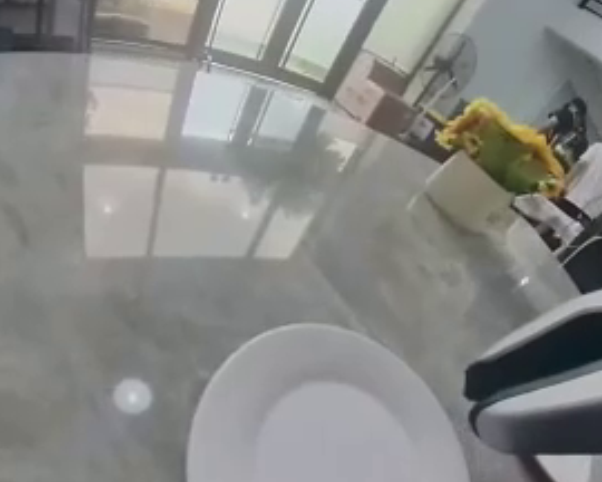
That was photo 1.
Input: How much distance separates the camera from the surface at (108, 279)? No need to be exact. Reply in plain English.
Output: The depth of the surface at (108, 279) is 6 inches.
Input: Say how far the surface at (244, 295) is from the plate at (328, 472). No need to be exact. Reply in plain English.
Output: The direct distance between the surface at (244, 295) and the plate at (328, 472) works out to 4 inches.
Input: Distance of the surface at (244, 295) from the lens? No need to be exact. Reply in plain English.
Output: The range from the camera to the surface at (244, 295) is 8 inches.
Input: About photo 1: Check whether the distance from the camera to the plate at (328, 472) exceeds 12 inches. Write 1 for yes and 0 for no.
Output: 0
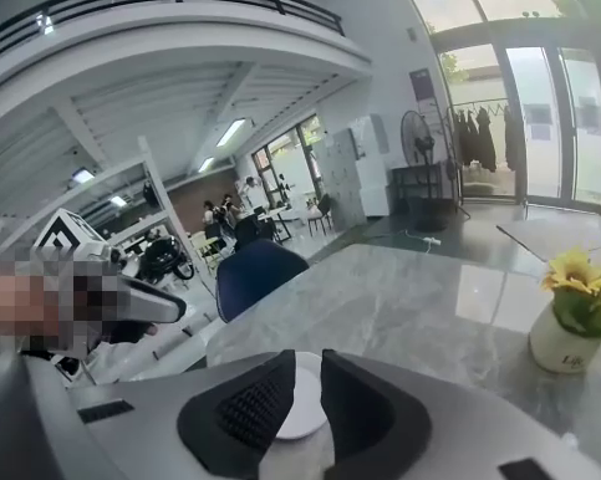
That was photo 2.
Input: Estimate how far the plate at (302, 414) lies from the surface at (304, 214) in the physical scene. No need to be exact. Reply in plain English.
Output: The estimated distance from the plate at (302, 414) to the surface at (304, 214) is 174 inches.
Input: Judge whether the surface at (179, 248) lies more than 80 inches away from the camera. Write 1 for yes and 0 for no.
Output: 0
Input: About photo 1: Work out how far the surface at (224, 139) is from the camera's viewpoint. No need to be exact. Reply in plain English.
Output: Measured from the camera, the surface at (224, 139) is 13 inches away.
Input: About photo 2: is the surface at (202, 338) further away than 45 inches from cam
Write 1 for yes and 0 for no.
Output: 1
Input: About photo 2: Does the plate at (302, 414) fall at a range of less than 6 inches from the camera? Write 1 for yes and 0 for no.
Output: 0
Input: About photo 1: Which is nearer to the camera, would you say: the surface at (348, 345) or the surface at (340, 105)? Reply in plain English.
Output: Of the surface at (348, 345) and the surface at (340, 105), the shallower in depth is the surface at (348, 345).
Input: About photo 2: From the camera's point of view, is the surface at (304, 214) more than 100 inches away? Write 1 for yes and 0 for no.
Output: 1
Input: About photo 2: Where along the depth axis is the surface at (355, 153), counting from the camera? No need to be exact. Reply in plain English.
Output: The depth at the surface at (355, 153) is 119 inches.
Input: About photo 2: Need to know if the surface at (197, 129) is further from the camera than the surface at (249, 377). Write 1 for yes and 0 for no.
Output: 1
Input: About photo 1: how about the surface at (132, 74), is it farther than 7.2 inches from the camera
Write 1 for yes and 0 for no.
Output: 1
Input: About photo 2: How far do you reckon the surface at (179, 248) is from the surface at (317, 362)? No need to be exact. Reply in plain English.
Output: Straight-line distance, the surface at (179, 248) to the surface at (317, 362): 55 inches.
